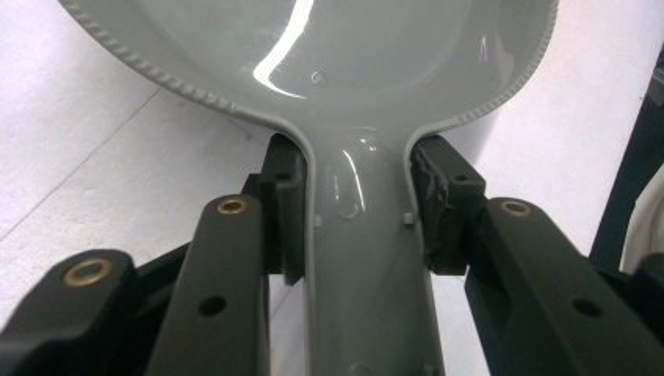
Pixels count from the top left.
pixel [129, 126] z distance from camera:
5.3 inches
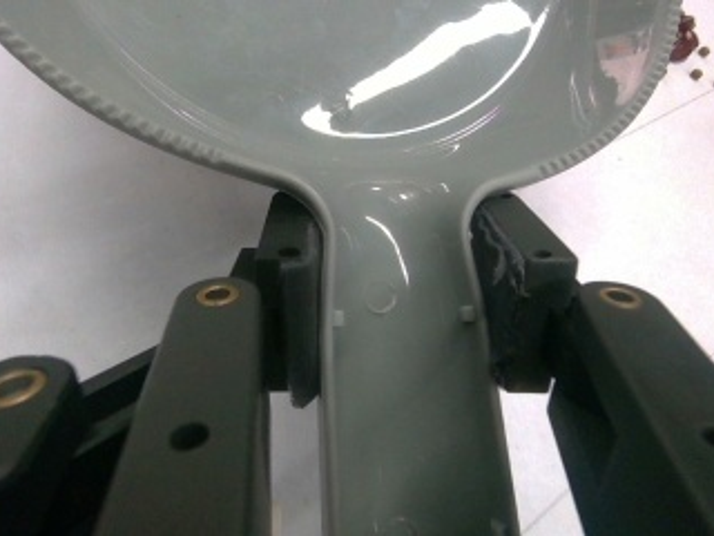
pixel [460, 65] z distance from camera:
5.2 inches
